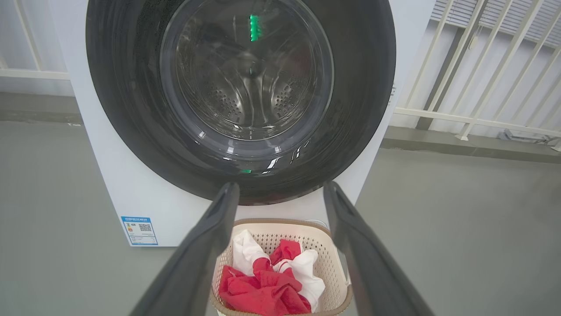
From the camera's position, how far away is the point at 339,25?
31.5 cm

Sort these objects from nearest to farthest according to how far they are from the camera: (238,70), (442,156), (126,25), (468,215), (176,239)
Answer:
(126,25), (238,70), (176,239), (468,215), (442,156)

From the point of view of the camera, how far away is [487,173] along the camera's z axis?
1169 millimetres

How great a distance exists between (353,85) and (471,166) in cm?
134.1

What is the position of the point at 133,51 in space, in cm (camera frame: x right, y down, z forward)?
(-22.0, -15.2, 31.0)

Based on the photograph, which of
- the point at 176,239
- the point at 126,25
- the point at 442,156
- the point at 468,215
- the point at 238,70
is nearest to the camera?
the point at 126,25

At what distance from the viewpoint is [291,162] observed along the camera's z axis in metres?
0.436

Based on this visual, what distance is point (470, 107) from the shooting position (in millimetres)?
1441

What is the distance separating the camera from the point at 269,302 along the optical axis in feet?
1.113

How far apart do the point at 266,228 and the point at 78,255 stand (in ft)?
1.616

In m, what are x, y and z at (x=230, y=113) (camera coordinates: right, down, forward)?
(-0.103, -0.082, 0.440)

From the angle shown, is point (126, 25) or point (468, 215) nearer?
point (126, 25)

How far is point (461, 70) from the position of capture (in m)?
1.329

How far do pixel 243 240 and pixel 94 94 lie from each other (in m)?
0.420

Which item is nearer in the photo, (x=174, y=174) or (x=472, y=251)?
(x=174, y=174)

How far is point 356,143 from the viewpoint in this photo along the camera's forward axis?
0.405 meters

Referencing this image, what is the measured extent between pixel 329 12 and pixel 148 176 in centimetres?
44.9

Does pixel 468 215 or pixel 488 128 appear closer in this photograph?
pixel 468 215

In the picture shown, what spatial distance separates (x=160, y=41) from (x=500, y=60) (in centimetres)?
190.4

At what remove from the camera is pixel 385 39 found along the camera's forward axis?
313mm

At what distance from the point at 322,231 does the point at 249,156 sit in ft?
0.852

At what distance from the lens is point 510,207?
3.042 ft

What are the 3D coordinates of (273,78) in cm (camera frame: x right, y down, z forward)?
(-1.3, -14.3, 40.7)
